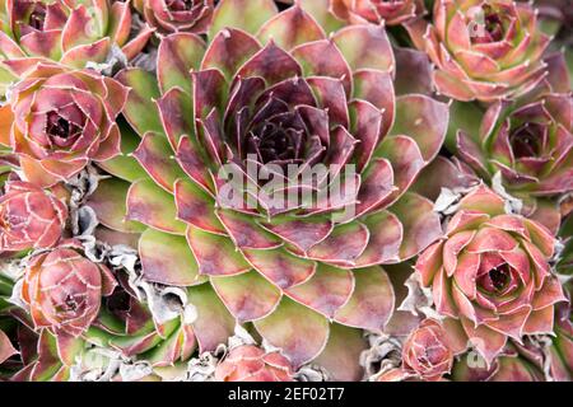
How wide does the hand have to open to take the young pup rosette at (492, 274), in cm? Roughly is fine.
4
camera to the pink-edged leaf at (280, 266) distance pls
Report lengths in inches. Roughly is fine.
11
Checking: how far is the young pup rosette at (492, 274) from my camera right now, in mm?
276
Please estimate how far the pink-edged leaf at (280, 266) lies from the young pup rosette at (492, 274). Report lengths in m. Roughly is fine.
0.05
